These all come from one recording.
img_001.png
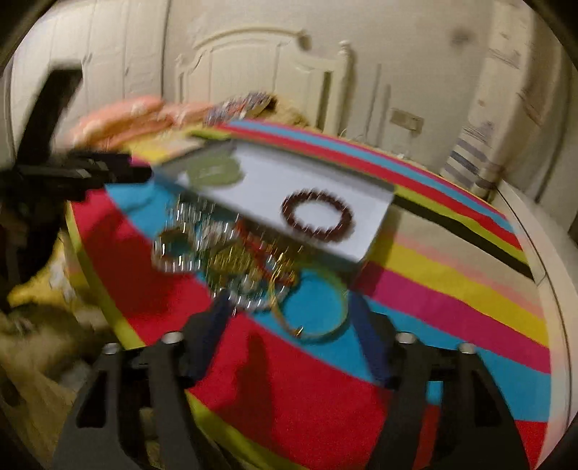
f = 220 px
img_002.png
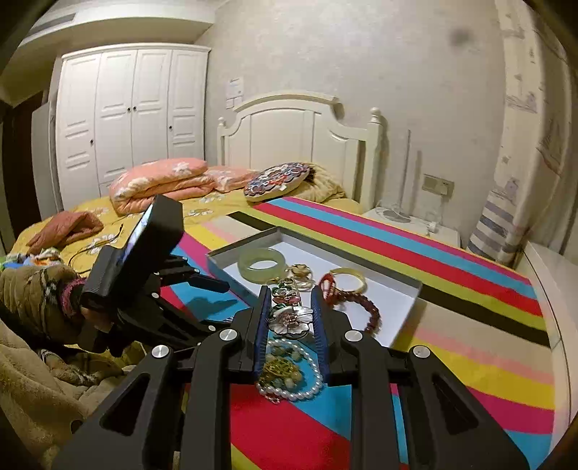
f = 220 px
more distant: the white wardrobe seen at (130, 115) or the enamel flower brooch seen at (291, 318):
The white wardrobe
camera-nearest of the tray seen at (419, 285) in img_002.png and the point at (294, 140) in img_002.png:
The tray seen at (419, 285) in img_002.png
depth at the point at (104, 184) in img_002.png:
157.6 cm
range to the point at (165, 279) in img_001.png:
16.4 cm
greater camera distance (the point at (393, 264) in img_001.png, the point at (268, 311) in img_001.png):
The point at (393, 264) in img_001.png
